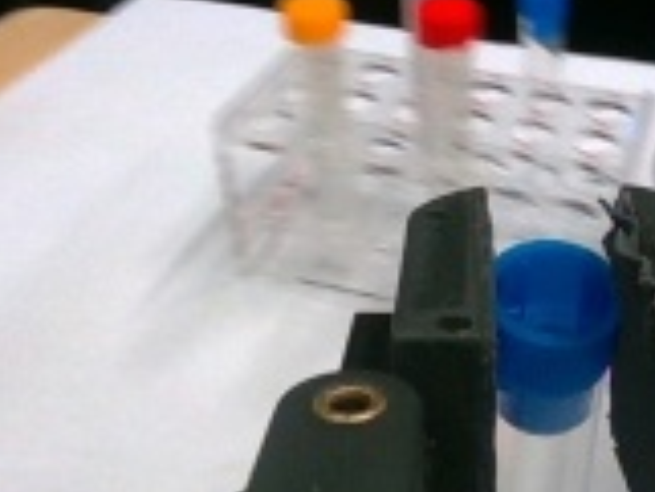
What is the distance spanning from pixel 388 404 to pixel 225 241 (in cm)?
33.4

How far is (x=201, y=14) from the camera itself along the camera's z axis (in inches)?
23.22

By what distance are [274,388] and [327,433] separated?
0.266 m

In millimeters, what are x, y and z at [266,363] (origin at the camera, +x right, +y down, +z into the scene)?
(-22, 44, 341)

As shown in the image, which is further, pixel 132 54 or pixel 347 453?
pixel 132 54

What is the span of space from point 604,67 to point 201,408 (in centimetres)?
31.4

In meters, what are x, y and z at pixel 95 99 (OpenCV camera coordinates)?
(-0.124, -0.080, 0.509)

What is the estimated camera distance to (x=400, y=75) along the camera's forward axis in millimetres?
366

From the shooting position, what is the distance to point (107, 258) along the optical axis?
0.399m

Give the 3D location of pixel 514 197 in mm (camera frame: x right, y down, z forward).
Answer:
(65, -17, 300)

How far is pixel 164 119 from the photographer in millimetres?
488

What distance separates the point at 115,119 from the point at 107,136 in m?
0.018

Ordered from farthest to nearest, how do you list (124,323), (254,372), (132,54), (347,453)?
(132,54), (124,323), (254,372), (347,453)

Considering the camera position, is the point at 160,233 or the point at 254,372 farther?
the point at 160,233

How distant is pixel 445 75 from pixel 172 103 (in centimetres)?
24.6

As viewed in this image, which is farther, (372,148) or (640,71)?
(640,71)

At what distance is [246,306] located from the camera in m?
0.366

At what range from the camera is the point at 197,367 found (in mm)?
342

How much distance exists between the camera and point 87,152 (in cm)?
46.7

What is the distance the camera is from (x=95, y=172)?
1.480 feet

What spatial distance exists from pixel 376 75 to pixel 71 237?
15.4cm

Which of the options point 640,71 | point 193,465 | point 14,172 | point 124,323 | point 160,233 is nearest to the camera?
point 193,465

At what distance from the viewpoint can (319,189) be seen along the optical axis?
1.118 feet
